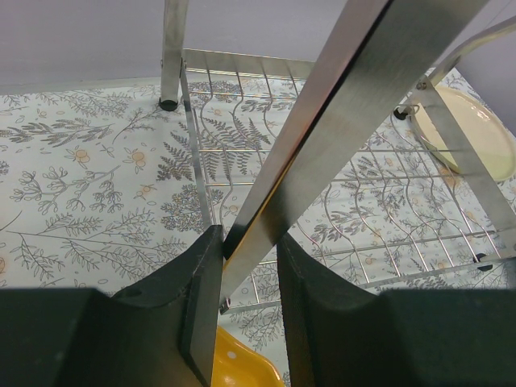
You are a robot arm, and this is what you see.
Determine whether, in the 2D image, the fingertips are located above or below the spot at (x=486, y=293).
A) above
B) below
A)
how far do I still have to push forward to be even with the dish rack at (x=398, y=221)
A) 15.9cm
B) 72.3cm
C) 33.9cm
A)
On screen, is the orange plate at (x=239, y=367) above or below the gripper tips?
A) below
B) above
A)
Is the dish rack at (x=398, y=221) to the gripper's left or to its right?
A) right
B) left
A)
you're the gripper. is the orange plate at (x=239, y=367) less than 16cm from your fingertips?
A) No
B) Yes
B)
